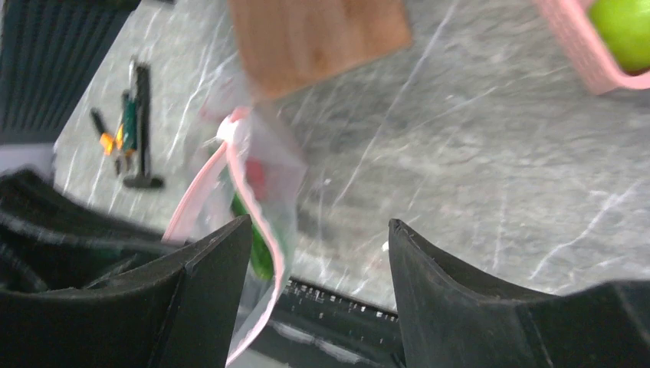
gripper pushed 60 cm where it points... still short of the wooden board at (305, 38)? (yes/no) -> no
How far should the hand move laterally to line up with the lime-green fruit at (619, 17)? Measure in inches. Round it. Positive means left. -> -9
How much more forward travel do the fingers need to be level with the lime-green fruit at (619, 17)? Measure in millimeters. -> 172
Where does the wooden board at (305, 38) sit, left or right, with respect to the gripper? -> left
